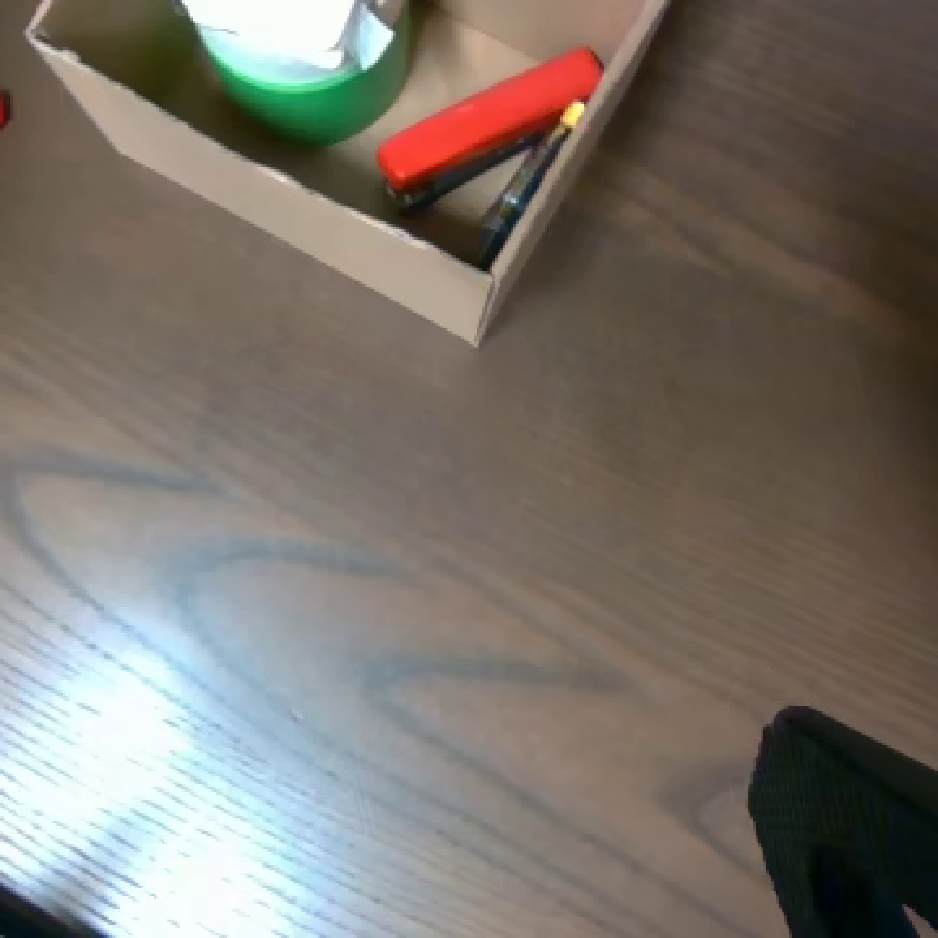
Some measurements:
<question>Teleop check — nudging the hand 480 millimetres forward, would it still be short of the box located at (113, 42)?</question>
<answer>No</answer>
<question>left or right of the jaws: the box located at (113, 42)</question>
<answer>Left</answer>
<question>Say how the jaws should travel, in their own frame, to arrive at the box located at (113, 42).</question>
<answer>Left: 96 millimetres, then up: 85 millimetres, then forward: 306 millimetres</answer>
